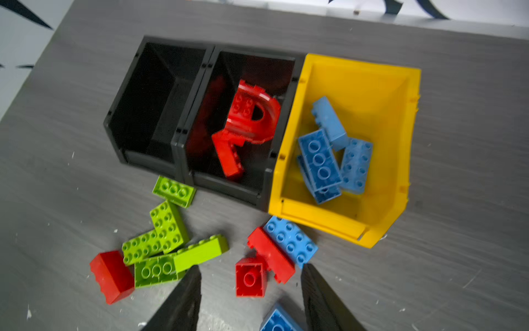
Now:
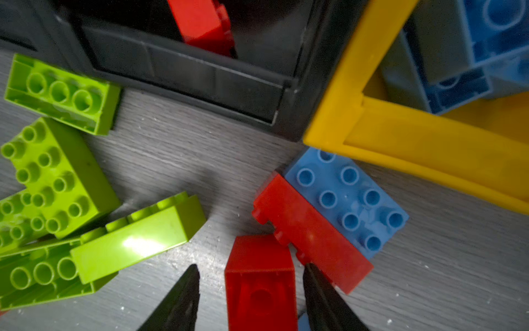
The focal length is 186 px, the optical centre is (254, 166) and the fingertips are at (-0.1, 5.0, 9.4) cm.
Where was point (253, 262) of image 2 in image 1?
[246, 263]
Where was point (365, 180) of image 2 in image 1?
[297, 229]
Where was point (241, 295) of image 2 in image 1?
[241, 276]
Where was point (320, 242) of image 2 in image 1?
[273, 257]
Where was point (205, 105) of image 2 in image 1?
[230, 197]
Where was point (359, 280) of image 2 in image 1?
[290, 277]
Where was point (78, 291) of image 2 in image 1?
[170, 279]
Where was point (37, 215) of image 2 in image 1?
[156, 243]
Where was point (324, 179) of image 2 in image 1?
[279, 228]
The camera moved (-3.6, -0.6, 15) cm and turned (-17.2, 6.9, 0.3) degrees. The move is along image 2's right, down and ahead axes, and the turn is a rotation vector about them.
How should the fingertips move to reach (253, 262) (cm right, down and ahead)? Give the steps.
In image 1: (246, 263)
Lens distortion: small, but non-square pixels can throw off triangulation
Depth ≈ 8.7 cm
Right of the camera ≈ 0.0 cm
Down from the camera ≈ 4.2 cm
Offset = (right, down, depth) - fingertips = (0.0, 4.2, 8.7) - (-0.1, 5.0, 9.4) = (0.1, -0.8, -0.7) cm
Between the fingers? maybe
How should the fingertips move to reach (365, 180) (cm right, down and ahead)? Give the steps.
In image 1: (297, 229)
Lens distortion: small
With the camera's turn undone = (297, 229) rotated by (17.2, -6.9, -0.3) degrees = (272, 170)
Parallax in x = 272 - 365 = -93 px
Pixels from centre = 272 - 254 = 18 px
Depth = (focal length * move right - pixels from centre * move ahead) / parallax = (186 * (-3.6) - 18 * 15) / (-93) = (-669.6 - 270) / (-93) = -939.6 / (-93) = 10.1 cm
Right of the camera = (x - centre x) * depth / focal length = (365 - 254) * 10.1 / 186 = 6.0 cm
Down from the camera = (y - centre y) * depth / focal length = (180 - 166) * 10.1 / 186 = 0.8 cm
Offset = (right, down, depth) - fingertips = (6.0, 0.8, 10.1) - (-0.1, 5.0, 9.4) = (6.1, -4.2, 0.7) cm
Between the fingers? no
